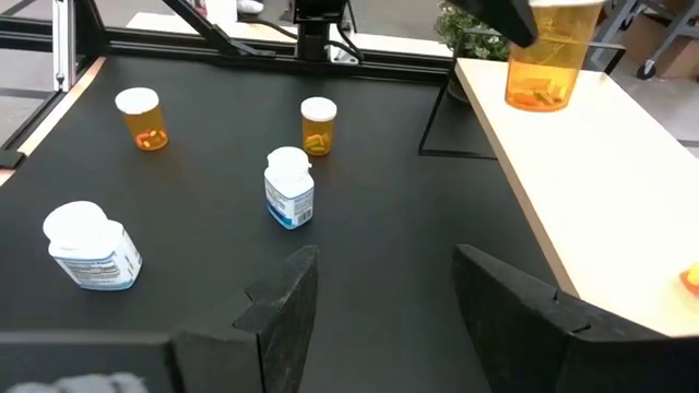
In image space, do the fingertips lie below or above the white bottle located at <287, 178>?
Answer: below
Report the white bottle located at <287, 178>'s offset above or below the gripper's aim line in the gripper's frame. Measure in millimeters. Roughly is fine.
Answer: down: 50 millimeters
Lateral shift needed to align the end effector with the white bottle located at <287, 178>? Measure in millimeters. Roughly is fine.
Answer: left: 74 millimeters
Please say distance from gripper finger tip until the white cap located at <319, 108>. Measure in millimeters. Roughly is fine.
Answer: about 368 millimeters
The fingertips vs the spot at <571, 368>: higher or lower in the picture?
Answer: higher
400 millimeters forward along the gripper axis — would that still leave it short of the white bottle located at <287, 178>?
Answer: no
